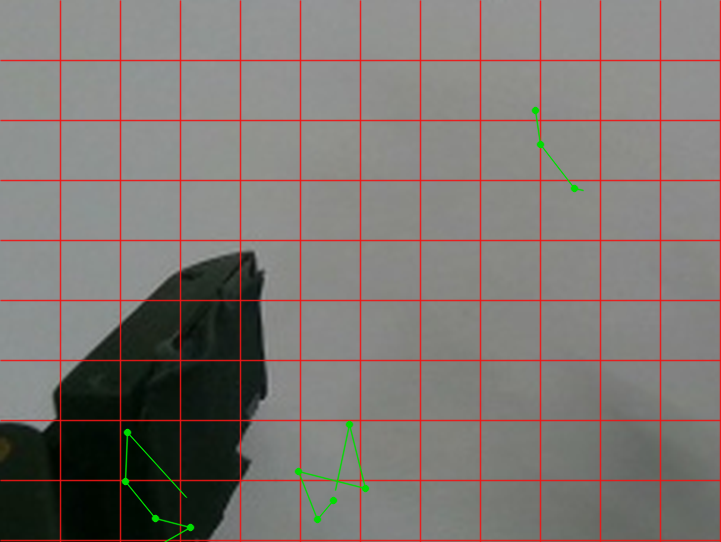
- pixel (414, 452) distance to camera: 0.125 m
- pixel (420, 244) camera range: 0.145 m
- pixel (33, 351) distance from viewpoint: 0.139 m
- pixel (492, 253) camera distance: 0.143 m
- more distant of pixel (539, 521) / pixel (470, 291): pixel (470, 291)
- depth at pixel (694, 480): 0.119 m
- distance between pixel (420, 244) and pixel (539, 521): 0.059 m
